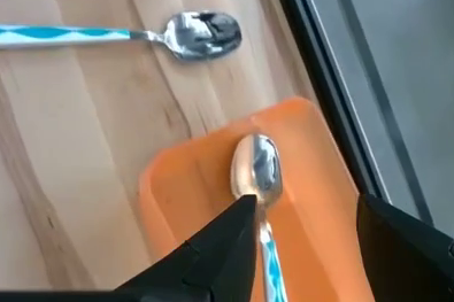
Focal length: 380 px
**Question:** left or right of the jaws: the light-blue handle at (258, 164)
Reply in plain English.
**Answer:** Measured against the claw, the light-blue handle at (258, 164) lies left.

**Question:** how far forward along the gripper's pointing direction is the orange tray at (191, 209) relative to the finger tips
Reply in plain English.
**Answer:** The gripper's remaining advance to be level with the orange tray at (191, 209) is 0.134 metres.

**Question:** Exercise: find the lateral displacement from the fingertips to the orange tray at (191, 209). Reply in plain English.
**Answer:** The lateral move that lines the hand up with the orange tray at (191, 209) is 0.073 metres left.

**Question:** What's the camera depth reading for the light-blue handle at (258, 164)? Reply in plain English.
**Answer:** In camera coordinates, the light-blue handle at (258, 164) has a depth of 0.270 metres.

